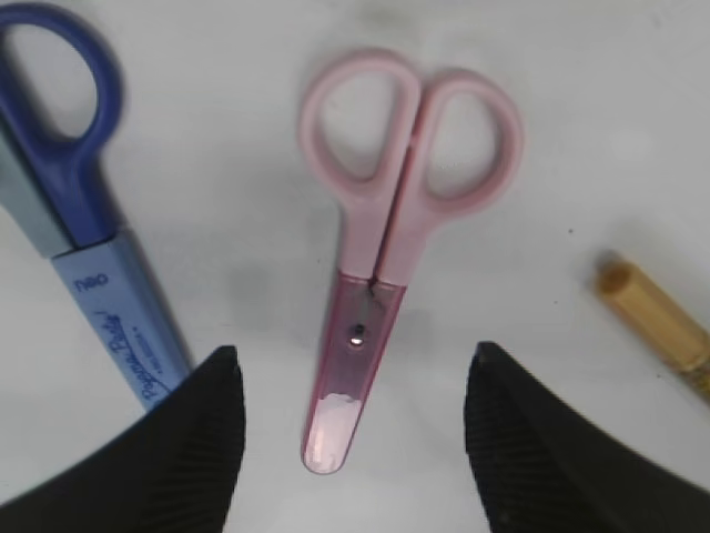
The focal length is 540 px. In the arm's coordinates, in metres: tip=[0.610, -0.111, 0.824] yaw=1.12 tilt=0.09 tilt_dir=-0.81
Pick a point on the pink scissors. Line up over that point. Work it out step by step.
Pink scissors: at (383, 222)
Going straight down, the gripper lands at: (353, 299)
Gap right in the image ≈ 0.007 m
Gap up in the image ≈ 0.021 m
Image right, in the arm's axes = (cos(yaw), sin(yaw)) = (cos(1.12), sin(1.12)) = (0.436, 0.900)
Image up, in the arm's axes = (-sin(yaw), cos(yaw)) = (-0.900, 0.436)
Move = gap right × image right + gap up × image up = 0.007 × (0.436, 0.900) + 0.021 × (-0.900, 0.436) = (-0.016, 0.015) m
Goal = tip + move = (0.610, -0.111) + (-0.016, 0.015) = (0.594, -0.096) m
Distance to move = √((-0.016)² + 0.015²) = 0.022 m
Already lined up (within 0.02 m)? 0.022 ≥ 0.02, so no
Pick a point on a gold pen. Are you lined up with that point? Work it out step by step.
Gold pen: at (655, 322)
Going straight down, the gripper lands at: (353, 299)
Gap right in the image ≈ 0.076 m
Gap up in the image ≈ -0.003 m
Image right, in the arm's axes = (cos(yaw), sin(yaw)) = (cos(1.12), sin(1.12)) = (0.436, 0.900)
Image up, in the arm's axes = (-sin(yaw), cos(yaw)) = (-0.900, 0.436)
Move = gap right × image right + gap up × image up = 0.076 × (0.436, 0.900) + (-0.003) × (-0.900, 0.436) = (0.036, 0.067) m
Goal = tip + move = (0.610, -0.111) + (0.036, 0.067) = (0.646, -0.044) m
Distance to move = √(0.036² + 0.067²) = 0.076 m
Lined up (within 0.02 m)? 0.076 ≥ 0.02, so no
